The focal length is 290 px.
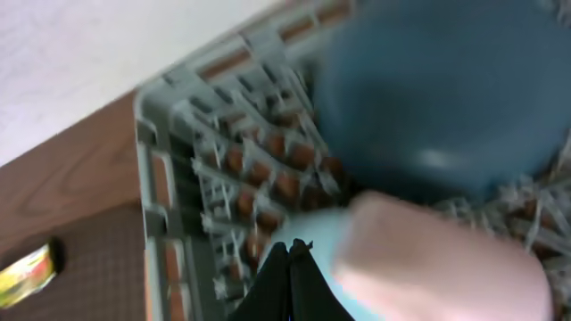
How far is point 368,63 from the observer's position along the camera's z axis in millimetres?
222

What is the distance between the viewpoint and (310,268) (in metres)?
0.074

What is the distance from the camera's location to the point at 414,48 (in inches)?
8.36

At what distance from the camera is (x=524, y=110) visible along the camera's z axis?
18.3cm

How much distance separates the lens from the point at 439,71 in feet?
0.666

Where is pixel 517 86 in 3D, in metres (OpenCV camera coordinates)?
(0.152, -0.047, 0.186)

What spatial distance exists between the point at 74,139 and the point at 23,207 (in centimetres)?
13.4

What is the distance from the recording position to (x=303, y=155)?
324 millimetres

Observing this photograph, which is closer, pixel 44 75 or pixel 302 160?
pixel 302 160

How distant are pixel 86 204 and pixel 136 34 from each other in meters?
0.253

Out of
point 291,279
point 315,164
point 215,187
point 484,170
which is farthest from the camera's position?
point 215,187

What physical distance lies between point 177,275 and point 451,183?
0.807 ft

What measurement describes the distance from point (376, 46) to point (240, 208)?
0.216 metres

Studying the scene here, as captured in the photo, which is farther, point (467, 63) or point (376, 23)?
point (376, 23)

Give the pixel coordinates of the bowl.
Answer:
(314, 240)

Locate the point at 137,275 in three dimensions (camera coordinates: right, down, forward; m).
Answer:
(-0.179, 0.144, 0.354)

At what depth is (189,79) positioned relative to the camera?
12.34 inches

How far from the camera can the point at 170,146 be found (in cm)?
32.5
